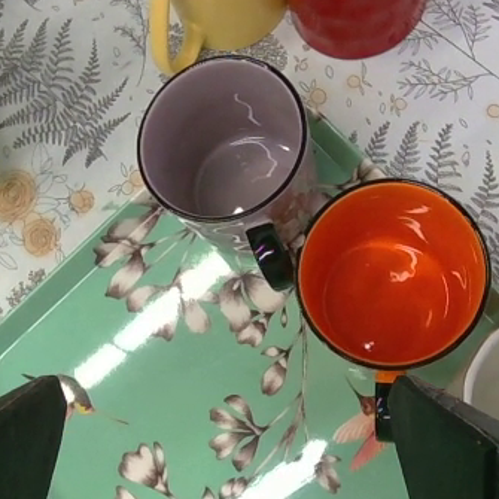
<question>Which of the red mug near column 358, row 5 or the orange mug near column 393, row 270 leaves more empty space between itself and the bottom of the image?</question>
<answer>the red mug</answer>
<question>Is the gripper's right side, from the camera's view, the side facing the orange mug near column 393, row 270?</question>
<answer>yes</answer>
